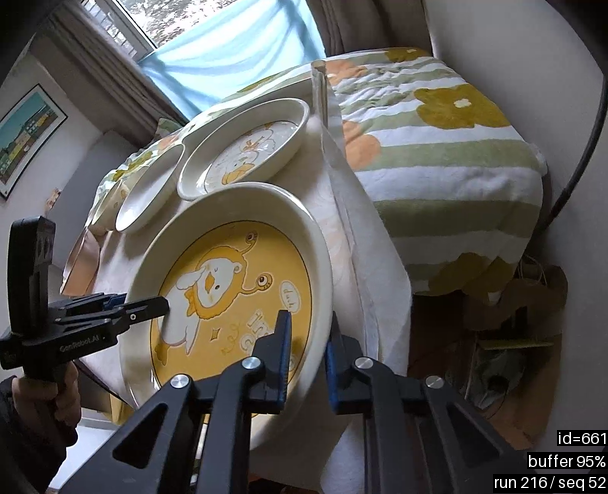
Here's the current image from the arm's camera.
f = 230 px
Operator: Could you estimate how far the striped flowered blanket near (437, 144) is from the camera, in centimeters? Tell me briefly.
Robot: Approximately 38.2 centimeters.
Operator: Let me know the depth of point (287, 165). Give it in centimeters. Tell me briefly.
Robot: 21.3 centimeters.
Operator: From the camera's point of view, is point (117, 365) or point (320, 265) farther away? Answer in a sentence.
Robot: Point (117, 365) is the farther one.
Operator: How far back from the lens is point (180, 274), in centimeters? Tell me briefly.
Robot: Looks like 19.2 centimeters.
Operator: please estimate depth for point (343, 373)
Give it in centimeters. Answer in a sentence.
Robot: Point (343, 373) sits about 7.5 centimeters away.
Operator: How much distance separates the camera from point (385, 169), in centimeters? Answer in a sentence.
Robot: That's 41.7 centimeters.
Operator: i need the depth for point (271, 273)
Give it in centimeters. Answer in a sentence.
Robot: That's 15.2 centimeters.
